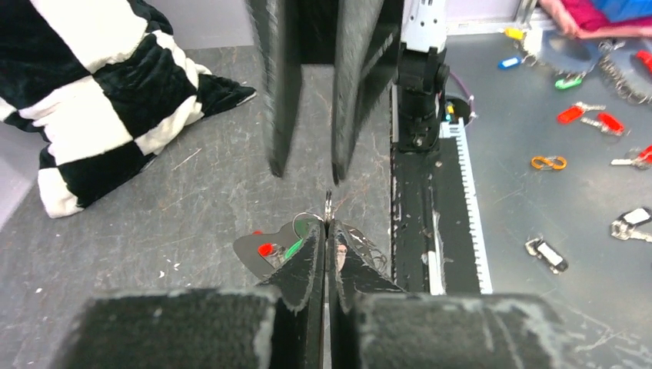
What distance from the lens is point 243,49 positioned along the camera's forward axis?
84.2 cm

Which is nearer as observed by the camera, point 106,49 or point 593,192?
point 593,192

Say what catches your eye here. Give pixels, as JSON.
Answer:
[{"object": "thin metal ring", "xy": [328, 205]}]

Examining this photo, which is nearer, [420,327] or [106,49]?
[420,327]

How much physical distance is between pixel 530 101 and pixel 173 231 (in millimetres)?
682

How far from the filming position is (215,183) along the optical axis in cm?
60.1

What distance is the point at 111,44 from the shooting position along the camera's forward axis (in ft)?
1.825

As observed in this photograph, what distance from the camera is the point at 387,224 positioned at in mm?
514

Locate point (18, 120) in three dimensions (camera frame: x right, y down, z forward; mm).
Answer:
(-534, -111, 562)

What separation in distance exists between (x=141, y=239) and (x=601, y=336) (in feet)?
2.186

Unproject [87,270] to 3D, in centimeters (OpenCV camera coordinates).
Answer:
(-39.3, 13.8, 53.1)

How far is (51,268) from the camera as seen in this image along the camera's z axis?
54.1 cm

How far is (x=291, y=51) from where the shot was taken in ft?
0.454

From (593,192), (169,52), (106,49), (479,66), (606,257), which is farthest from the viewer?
(479,66)

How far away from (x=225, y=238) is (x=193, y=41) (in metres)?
0.617

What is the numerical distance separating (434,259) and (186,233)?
0.394 m

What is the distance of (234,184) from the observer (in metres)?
0.594

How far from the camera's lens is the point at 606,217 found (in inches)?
18.67
